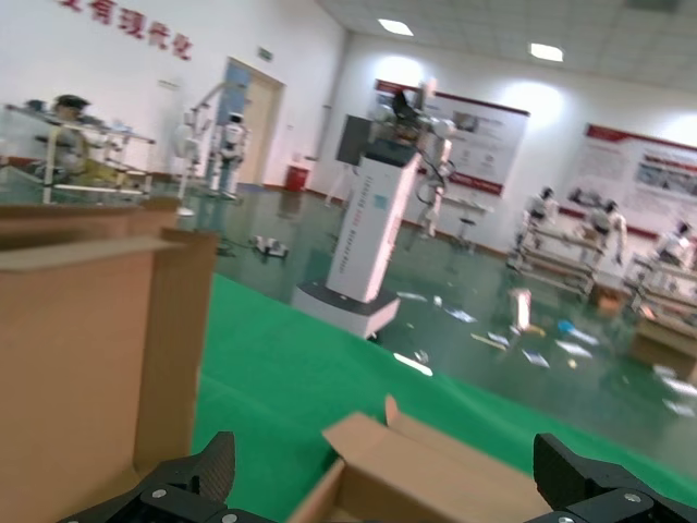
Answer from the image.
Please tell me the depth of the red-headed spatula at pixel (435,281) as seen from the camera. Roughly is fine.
I don't see any red-headed spatula in this image.

